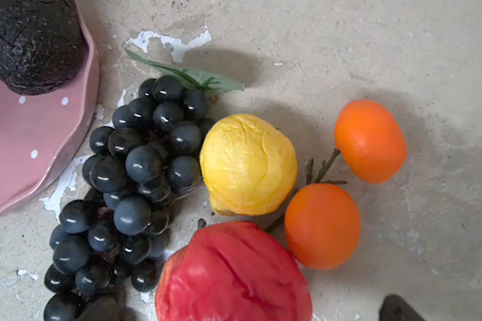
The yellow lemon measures 5 centimeters across.
